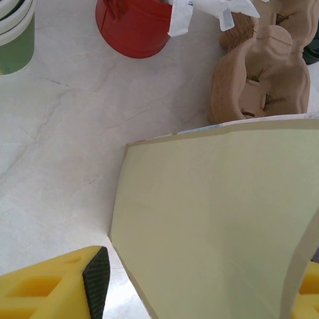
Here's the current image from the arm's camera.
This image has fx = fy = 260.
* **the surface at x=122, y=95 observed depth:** 311 millimeters
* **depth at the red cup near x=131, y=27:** 250 millimeters
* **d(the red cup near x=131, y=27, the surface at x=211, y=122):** 144 millimeters
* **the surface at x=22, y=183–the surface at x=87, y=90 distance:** 122 millimeters
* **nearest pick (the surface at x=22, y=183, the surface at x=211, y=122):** the surface at x=22, y=183
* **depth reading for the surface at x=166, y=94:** 330 millimeters
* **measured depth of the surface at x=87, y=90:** 298 millimeters
